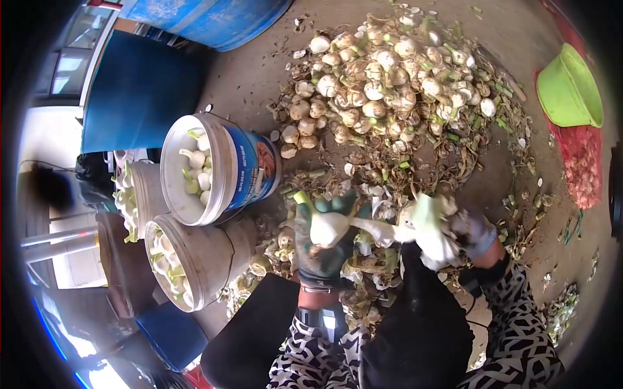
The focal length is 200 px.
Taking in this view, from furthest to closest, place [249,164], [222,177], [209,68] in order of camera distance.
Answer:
[209,68] → [249,164] → [222,177]

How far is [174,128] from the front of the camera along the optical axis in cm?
42.3

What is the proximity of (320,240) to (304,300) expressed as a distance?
12.7 cm

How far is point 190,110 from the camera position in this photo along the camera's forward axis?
0.81m

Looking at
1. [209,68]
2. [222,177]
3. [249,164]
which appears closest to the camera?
[222,177]

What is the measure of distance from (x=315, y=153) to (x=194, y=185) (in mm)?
394

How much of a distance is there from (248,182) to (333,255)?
309 mm

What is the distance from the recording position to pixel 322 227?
0.902ft

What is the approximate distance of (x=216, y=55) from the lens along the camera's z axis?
0.72 meters

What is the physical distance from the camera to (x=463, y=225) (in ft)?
0.69

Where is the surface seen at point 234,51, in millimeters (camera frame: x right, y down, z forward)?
(-394, -642, 685)

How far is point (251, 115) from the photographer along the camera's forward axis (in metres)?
0.68

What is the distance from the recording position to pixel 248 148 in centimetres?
48.3

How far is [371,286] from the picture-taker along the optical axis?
55.5 centimetres

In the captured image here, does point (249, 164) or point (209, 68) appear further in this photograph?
point (209, 68)

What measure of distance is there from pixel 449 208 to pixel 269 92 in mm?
666

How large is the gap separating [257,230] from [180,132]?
16.87 inches

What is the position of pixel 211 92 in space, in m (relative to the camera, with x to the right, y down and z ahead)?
(-0.510, -0.464, 0.747)

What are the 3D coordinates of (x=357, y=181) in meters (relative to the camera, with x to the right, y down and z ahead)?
(0.105, -0.030, 0.574)

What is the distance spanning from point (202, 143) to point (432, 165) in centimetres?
67.8

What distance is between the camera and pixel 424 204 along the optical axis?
8.55 inches
